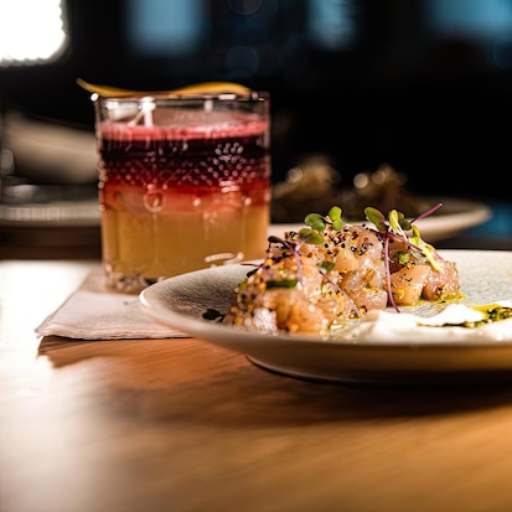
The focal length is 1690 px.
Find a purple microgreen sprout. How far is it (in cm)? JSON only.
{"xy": [401, 234], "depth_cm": 79.6}
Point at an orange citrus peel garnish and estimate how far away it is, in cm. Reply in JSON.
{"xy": [180, 91], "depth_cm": 89.3}
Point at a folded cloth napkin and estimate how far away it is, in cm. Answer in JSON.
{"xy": [102, 315], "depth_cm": 81.5}
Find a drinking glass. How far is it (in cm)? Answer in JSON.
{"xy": [181, 184], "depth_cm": 88.6}
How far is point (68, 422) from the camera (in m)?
0.661
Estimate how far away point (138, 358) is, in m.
0.748
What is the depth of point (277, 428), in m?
0.651
